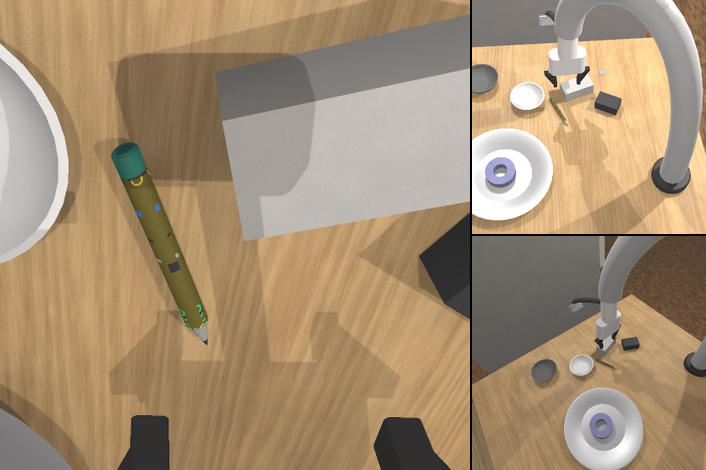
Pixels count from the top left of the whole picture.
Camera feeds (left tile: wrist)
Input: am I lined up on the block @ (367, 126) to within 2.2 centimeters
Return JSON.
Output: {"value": false}
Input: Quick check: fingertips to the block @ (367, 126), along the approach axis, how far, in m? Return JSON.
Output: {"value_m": 0.059}
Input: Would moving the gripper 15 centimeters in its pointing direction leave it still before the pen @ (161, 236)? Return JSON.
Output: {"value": false}
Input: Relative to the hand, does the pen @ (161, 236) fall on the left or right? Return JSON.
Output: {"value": "left"}
